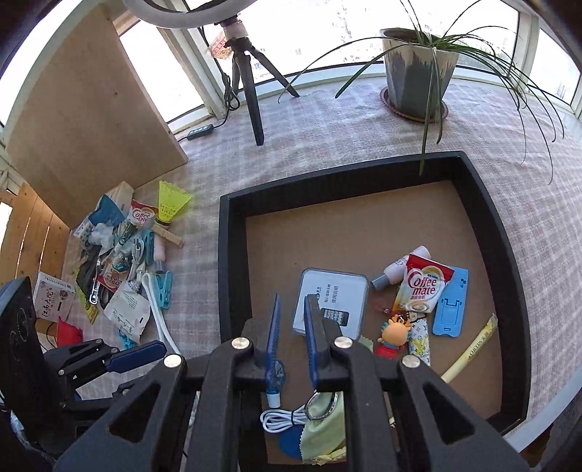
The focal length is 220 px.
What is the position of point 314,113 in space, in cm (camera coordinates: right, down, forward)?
(4.0, -23.0, 35.4)

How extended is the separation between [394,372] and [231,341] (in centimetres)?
6.2

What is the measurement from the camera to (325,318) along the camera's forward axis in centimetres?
9.8

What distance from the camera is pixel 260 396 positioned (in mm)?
205

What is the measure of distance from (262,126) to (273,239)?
232mm

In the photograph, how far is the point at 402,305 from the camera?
195mm

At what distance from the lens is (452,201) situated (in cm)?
23.6

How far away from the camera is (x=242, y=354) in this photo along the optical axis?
7.3cm

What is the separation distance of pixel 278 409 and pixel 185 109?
0.602 metres

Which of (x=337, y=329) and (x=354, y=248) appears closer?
(x=337, y=329)

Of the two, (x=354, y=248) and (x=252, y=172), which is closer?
(x=354, y=248)

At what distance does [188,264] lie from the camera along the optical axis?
294 millimetres

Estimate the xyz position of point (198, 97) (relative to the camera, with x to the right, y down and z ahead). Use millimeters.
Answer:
(-213, -333, 403)

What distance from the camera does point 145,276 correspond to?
11.50 inches

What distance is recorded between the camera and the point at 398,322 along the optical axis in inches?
7.52

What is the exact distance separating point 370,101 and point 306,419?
1.594ft

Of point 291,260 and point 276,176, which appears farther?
point 276,176

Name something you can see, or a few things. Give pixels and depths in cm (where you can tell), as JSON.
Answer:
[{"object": "potted plant", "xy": [418, 80], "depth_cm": 22.5}, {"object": "wooden board", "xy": [91, 127]}, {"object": "tripod", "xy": [251, 91], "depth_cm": 28.9}, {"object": "green cloth", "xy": [324, 439]}, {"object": "black-rimmed tray", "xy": [233, 272], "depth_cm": 23.2}, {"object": "Coffee mate sachet", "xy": [424, 287], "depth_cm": 19.4}]
